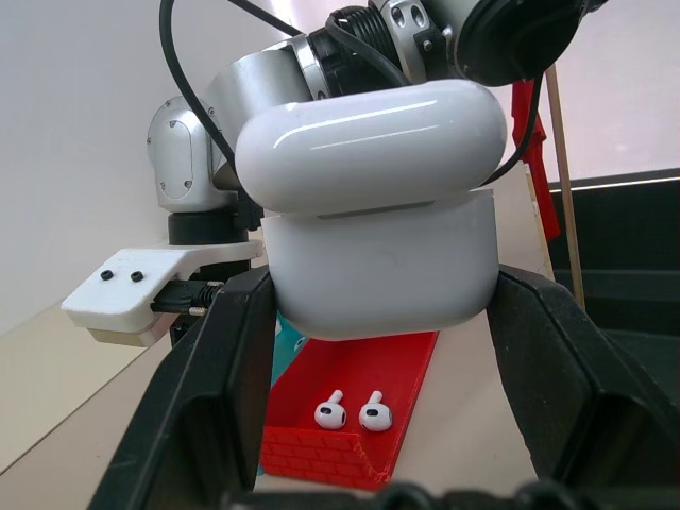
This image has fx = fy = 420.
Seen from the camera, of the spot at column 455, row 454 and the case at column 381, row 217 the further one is the spot at column 455, row 454.
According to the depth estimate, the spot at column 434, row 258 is 84mm from the camera.
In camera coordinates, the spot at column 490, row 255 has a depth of 85mm.
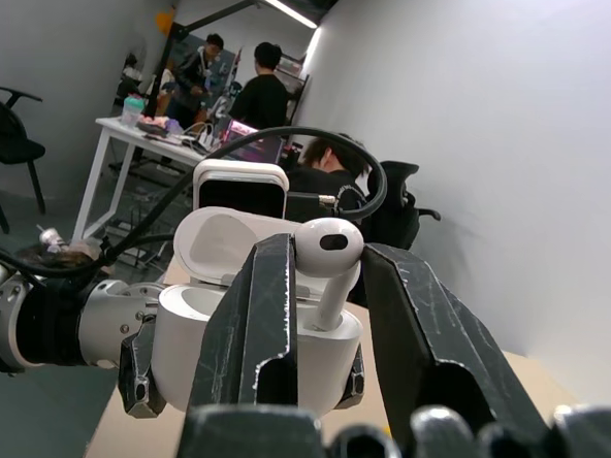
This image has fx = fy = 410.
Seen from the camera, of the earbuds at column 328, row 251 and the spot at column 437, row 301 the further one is the earbuds at column 328, row 251.
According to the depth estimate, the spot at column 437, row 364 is 61mm from the camera.
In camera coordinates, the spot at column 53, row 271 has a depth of 266mm.
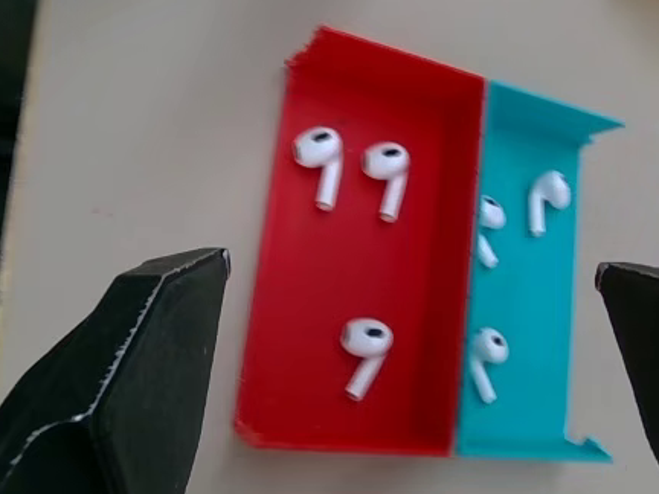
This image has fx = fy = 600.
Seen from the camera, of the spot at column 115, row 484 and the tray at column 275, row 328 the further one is the tray at column 275, row 328.
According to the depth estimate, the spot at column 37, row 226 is 210mm from the camera.
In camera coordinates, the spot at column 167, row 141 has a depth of 226mm.
